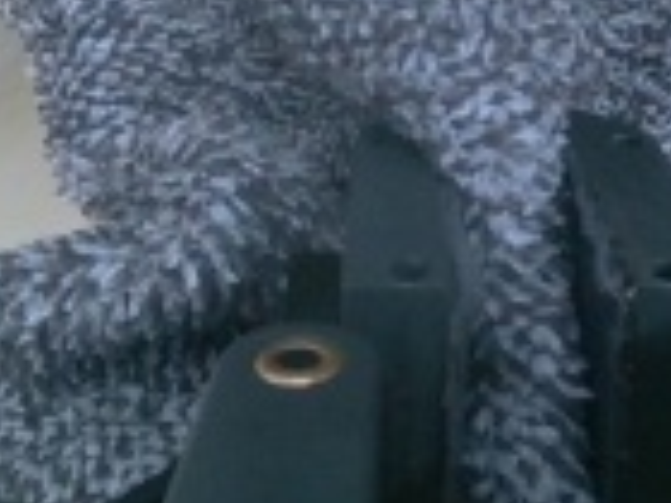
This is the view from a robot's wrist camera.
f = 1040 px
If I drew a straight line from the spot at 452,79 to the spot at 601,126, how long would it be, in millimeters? 15 mm
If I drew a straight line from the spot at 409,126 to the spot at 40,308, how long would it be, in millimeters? 36 mm
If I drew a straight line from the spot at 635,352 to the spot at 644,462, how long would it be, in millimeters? 9 mm
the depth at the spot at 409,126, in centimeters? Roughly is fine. 9 cm
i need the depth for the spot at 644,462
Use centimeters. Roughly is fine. 8 cm
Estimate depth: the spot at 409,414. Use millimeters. 77 mm
